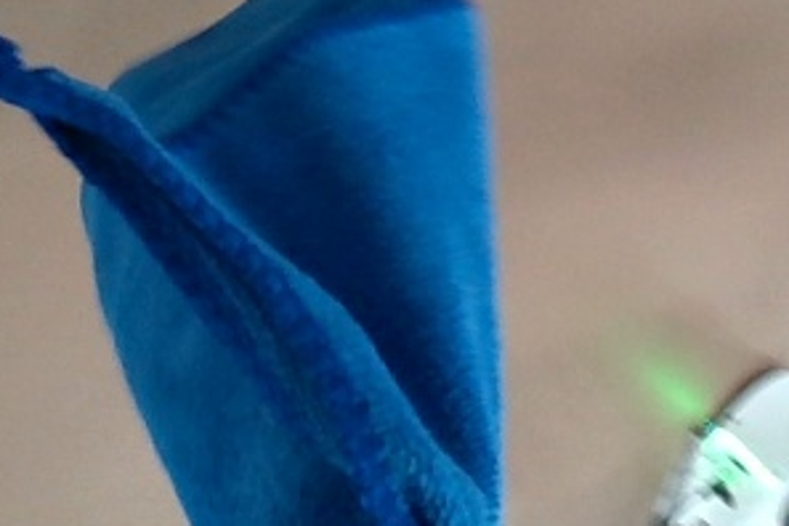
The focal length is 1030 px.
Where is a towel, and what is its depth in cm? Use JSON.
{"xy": [285, 174], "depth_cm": 22.7}
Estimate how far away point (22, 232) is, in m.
0.491
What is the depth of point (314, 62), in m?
0.235
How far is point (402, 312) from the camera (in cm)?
21.5
